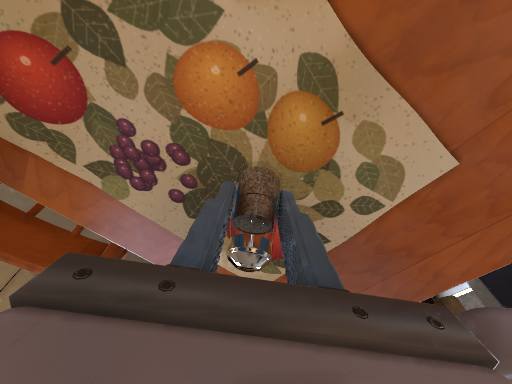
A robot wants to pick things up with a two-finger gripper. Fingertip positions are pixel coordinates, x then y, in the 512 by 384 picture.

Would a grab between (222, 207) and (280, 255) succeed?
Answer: Yes

